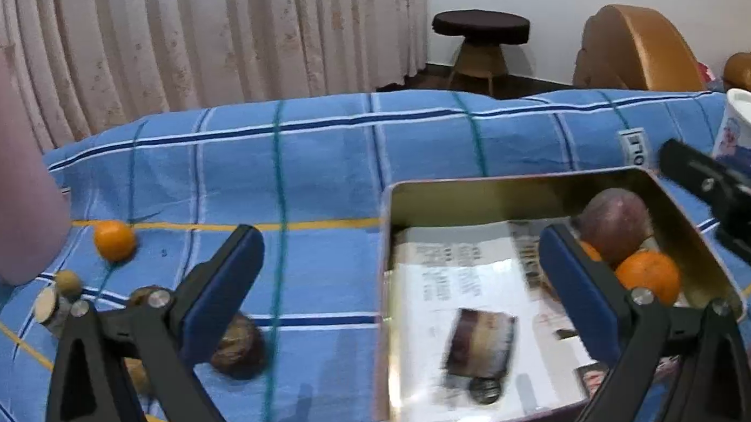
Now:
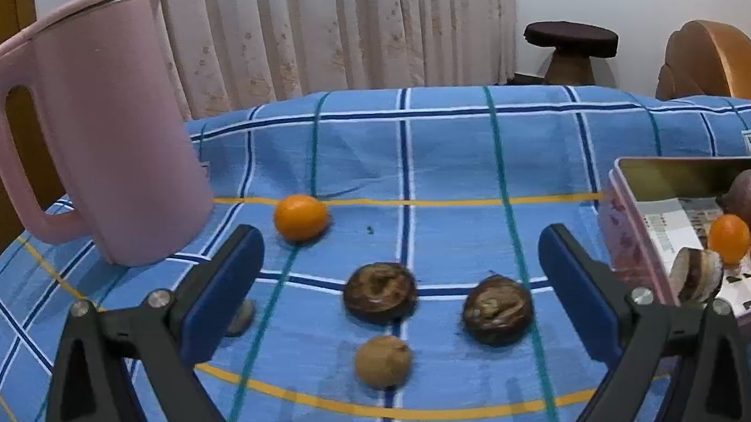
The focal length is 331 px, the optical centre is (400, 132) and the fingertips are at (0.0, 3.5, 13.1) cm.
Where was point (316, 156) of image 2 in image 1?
[133, 181]
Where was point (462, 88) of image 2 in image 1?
[259, 105]
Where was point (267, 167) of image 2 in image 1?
[104, 192]
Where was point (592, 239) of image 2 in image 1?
[369, 274]
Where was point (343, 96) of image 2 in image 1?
[159, 120]
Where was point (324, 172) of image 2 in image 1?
[140, 196]
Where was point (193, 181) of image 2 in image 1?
[49, 205]
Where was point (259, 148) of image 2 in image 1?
[98, 174]
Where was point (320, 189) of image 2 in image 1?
[136, 212]
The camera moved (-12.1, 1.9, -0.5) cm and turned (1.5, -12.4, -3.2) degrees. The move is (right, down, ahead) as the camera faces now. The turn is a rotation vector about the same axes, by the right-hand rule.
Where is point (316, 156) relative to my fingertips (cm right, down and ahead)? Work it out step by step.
Same point in image 1: (133, 181)
Lens distortion: too large to triangulate
Depth by eye: about 28.1 cm
Right of the camera = (x - centre x) * depth / focal length = (316 - 400) * 28.1 / 331 = -7.1 cm
Down from the camera = (y - centre y) * depth / focal length = (156 - 132) * 28.1 / 331 = 2.0 cm
Offset = (right, down, depth) - fingertips = (-7.1, 2.0, 28.1) - (0.0, 3.5, 13.1) = (-7.1, -1.5, 15.0) cm
Between the fingers? no
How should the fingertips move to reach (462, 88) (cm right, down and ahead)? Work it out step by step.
Same point in image 1: (259, 105)
Lens distortion: too large to triangulate
Depth by eye: about 30.2 cm
Right of the camera: about 5.8 cm
Down from the camera: about -4.1 cm
Offset = (right, down, depth) - fingertips = (5.8, -4.1, 30.2) - (0.0, 3.5, 13.1) = (5.8, -7.6, 17.1) cm
Between the fingers? no
